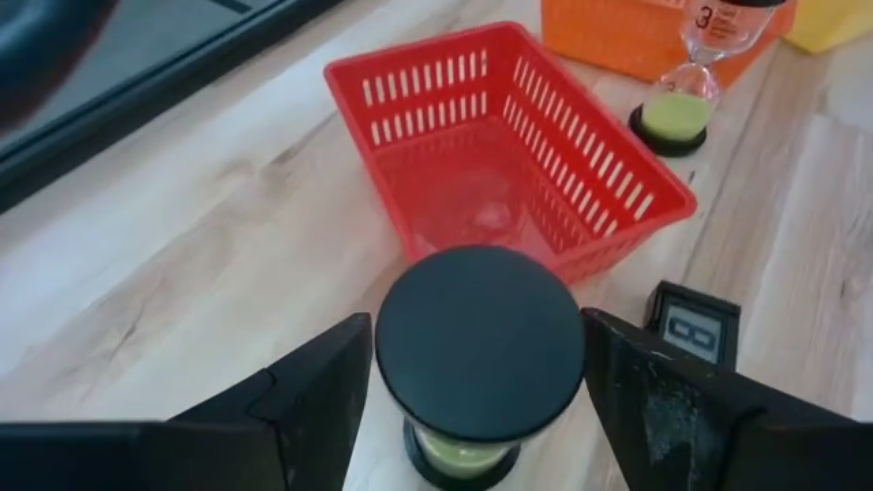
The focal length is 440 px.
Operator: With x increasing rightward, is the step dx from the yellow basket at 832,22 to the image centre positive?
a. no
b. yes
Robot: a
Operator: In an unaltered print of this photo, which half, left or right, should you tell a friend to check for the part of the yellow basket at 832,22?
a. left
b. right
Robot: b
